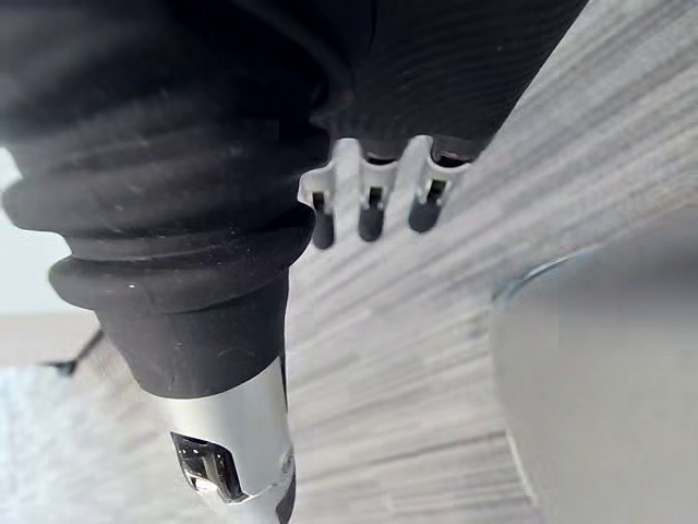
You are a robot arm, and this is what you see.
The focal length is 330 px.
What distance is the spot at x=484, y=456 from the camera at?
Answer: 0.594 m
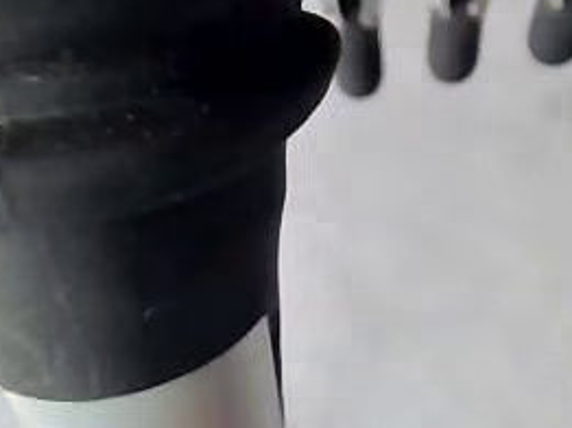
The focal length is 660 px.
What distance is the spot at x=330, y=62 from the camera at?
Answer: 0.070 m
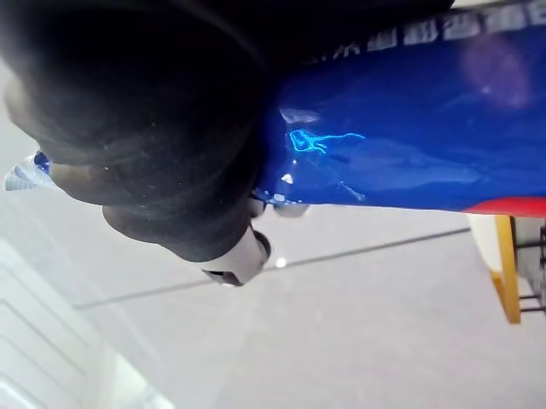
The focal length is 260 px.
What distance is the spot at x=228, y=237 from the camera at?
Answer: 0.094 m
